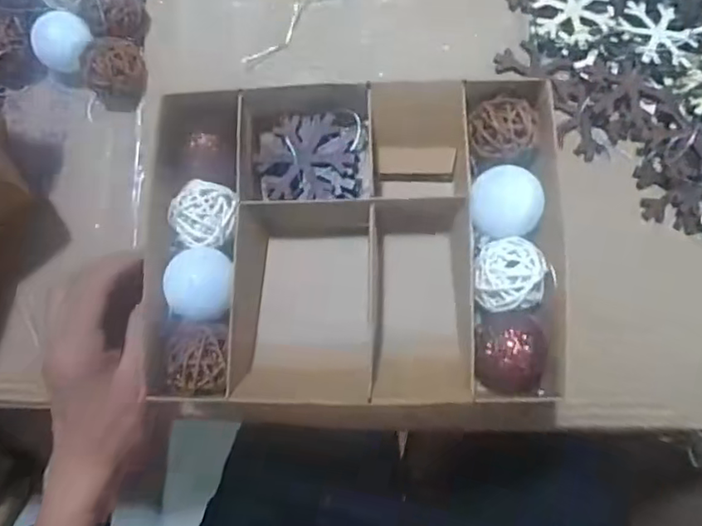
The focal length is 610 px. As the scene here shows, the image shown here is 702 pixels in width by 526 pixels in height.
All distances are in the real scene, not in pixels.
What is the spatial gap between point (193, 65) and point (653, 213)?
0.313m

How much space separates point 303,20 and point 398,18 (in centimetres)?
6.5

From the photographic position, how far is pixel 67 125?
0.422m

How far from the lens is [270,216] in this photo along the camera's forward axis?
0.328m

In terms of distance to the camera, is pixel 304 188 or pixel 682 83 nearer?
pixel 304 188

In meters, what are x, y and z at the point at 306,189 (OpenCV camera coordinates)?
(-0.025, -0.041, 0.336)

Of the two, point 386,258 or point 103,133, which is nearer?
point 386,258

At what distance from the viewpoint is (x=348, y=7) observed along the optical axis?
41.7 centimetres

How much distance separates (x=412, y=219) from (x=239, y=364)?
125 mm

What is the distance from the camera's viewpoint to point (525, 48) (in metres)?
0.400

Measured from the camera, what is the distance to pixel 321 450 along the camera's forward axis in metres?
0.515

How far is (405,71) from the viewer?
40.7 centimetres

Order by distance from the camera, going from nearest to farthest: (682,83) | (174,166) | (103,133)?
1. (174,166)
2. (682,83)
3. (103,133)

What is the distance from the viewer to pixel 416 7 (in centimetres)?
41.5

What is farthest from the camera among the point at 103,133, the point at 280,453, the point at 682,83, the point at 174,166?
the point at 280,453

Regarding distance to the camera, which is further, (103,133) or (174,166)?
(103,133)

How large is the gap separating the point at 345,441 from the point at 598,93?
33.4 centimetres

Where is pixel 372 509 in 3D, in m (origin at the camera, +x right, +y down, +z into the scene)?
(0.018, 0.208, 0.513)

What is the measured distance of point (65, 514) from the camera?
0.339m

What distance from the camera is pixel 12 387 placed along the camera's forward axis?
415 millimetres

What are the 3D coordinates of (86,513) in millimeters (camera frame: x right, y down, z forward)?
(-149, 141, 343)

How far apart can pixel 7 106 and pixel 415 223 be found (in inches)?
11.88

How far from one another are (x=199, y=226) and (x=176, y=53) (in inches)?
6.21
